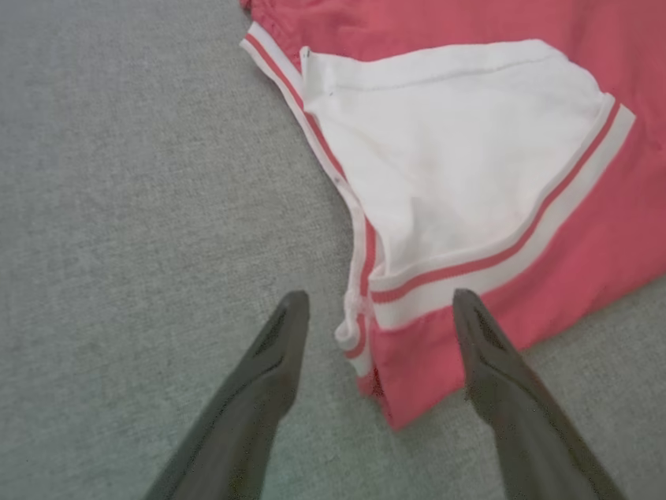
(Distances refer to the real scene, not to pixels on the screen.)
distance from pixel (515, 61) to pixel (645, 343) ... 0.142 m.
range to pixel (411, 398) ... 0.112 m.
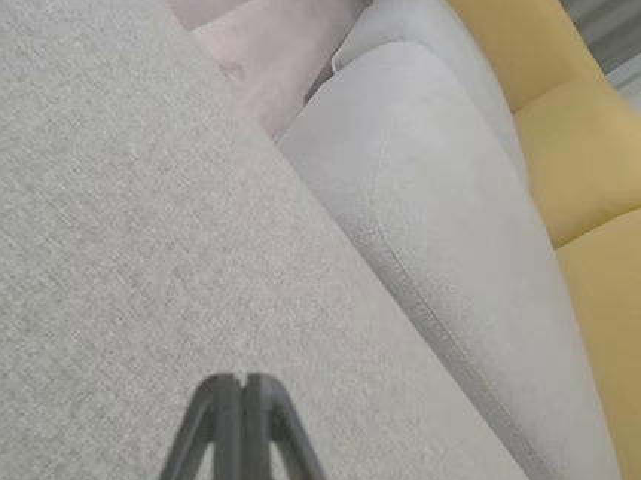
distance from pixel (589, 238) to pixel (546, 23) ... 1.355 m.
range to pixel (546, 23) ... 2.775 m.
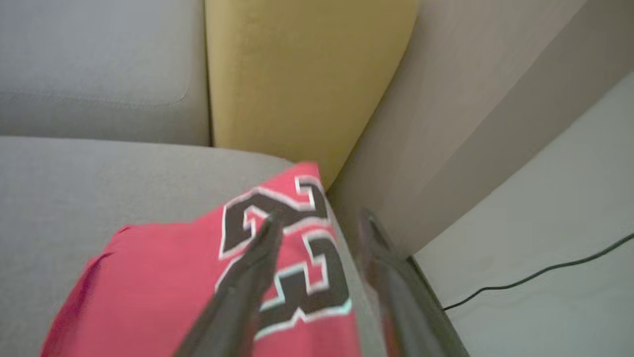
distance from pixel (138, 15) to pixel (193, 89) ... 0.331 m.
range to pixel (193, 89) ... 0.514 m.
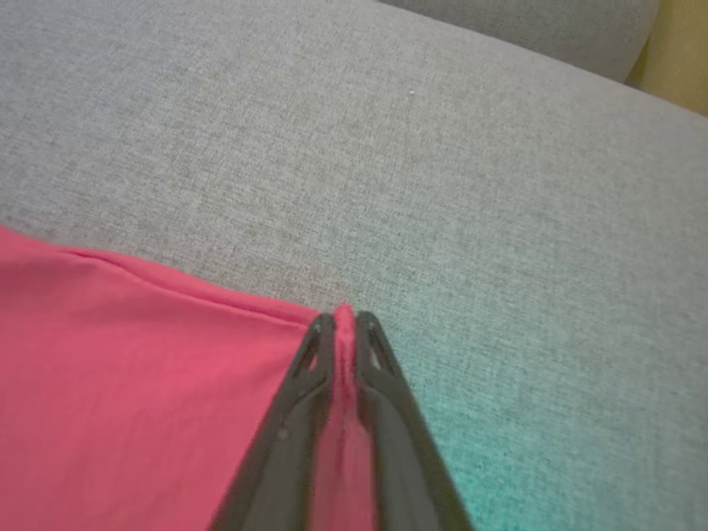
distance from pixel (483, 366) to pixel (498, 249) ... 0.041 m.
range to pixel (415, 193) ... 0.131 m.
